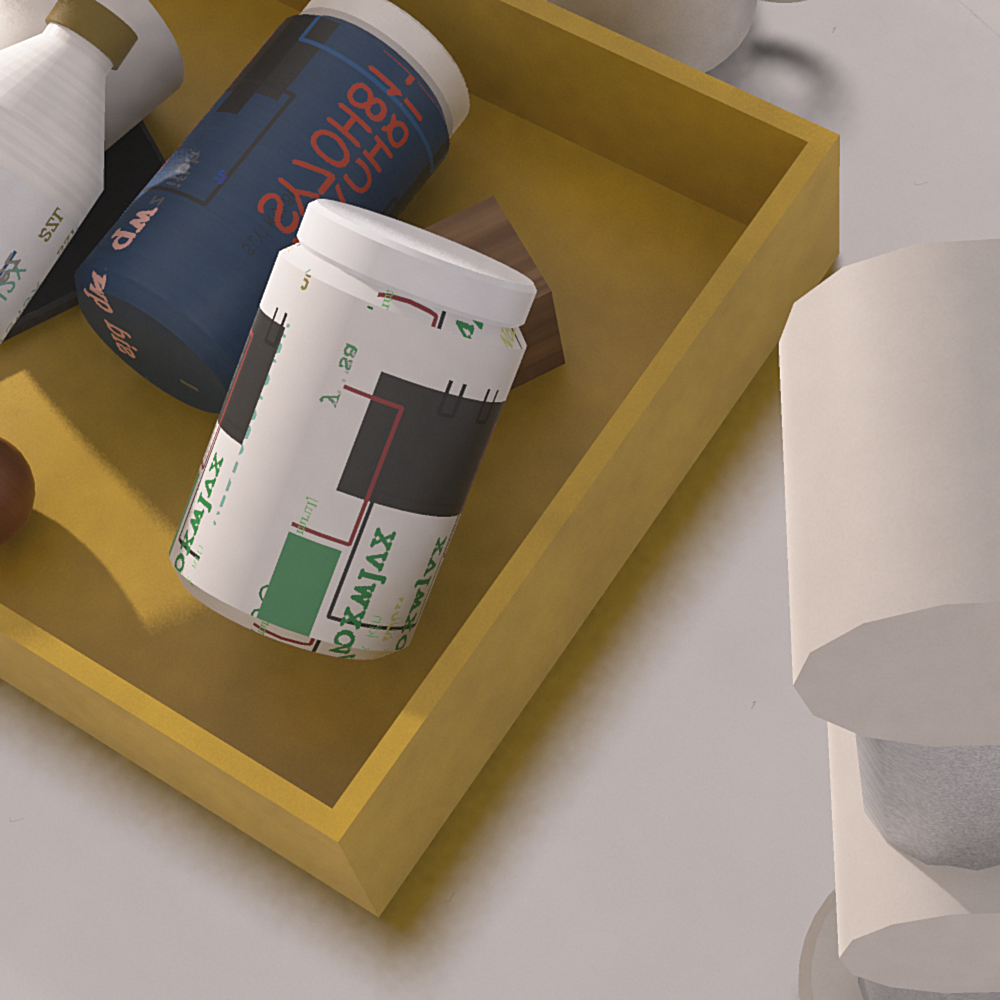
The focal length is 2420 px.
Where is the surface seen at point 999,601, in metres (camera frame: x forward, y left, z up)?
(0.409, -0.084, -0.017)

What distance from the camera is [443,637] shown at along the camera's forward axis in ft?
2.768

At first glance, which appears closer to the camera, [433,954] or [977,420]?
[977,420]

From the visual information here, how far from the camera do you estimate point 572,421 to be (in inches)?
34.53

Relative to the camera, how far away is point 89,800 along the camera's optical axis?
0.835 metres

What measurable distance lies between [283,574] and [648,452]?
0.136 metres

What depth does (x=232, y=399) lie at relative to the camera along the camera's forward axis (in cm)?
78.1

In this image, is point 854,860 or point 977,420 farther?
point 854,860

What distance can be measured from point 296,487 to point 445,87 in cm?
20.0

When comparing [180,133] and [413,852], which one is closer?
[413,852]

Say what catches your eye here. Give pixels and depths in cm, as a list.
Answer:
- jar (255, 180): 84.8 cm

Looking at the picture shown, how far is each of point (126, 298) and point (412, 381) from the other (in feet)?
0.444

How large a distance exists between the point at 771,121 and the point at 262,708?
10.62 inches

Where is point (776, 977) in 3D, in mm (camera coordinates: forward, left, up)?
(778, -89, -154)

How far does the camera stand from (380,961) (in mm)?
796

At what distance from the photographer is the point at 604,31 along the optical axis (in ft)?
2.841

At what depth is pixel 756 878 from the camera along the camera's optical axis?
793 millimetres

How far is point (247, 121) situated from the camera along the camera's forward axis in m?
0.859
